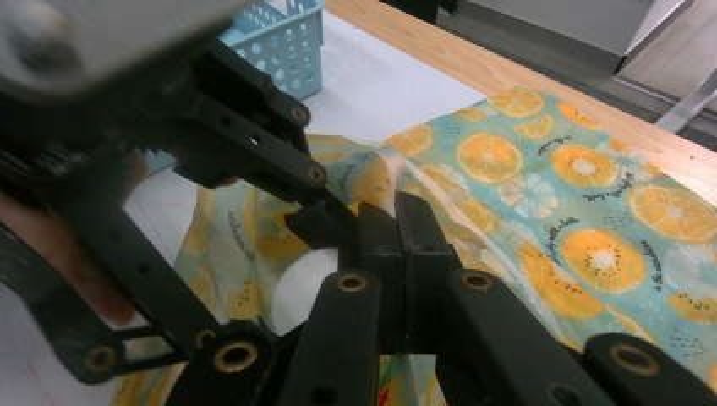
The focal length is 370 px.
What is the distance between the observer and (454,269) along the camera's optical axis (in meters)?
0.098

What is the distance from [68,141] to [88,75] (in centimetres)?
1.3

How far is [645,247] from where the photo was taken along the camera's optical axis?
0.782 ft

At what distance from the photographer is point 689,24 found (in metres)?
1.570

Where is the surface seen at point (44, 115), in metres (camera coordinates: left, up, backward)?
(0.056, 0.016, -0.066)

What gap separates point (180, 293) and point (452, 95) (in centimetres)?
31.8

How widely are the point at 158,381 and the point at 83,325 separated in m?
0.166

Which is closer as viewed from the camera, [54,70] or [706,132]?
[54,70]

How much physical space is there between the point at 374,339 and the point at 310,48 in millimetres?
296

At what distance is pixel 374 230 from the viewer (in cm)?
11.3

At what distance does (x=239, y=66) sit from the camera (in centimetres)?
9.6

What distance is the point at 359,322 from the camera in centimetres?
7.4

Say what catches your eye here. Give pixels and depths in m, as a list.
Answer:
- container (301,281): 0.126 m

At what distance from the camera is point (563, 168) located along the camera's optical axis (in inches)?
11.09

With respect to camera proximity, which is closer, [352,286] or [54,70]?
[54,70]

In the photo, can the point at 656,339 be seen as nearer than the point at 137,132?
No

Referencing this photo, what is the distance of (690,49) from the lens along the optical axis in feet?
4.812

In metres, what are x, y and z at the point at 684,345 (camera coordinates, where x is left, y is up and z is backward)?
(-0.182, -0.080, -0.204)
